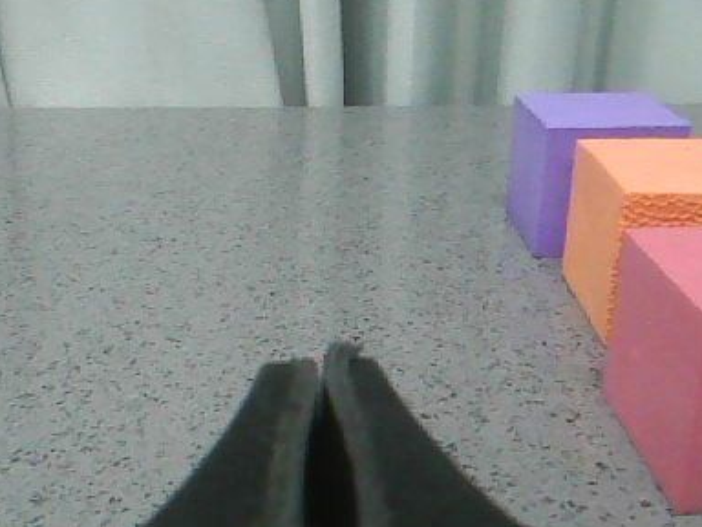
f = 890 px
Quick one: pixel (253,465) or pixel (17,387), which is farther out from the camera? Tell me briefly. That's pixel (17,387).
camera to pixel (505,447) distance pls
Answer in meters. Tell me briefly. Looks like 0.273 meters.
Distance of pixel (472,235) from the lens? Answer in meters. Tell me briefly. It's 0.423 meters away.
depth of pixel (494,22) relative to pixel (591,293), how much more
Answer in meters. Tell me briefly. My estimate is 0.305 meters.
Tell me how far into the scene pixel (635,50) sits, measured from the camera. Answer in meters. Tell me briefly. Pixel (635,50) sits about 0.660 meters away.
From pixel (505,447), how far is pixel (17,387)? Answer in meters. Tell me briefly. It's about 0.160 meters.
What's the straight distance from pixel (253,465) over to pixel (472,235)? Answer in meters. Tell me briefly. I get 0.342 meters.
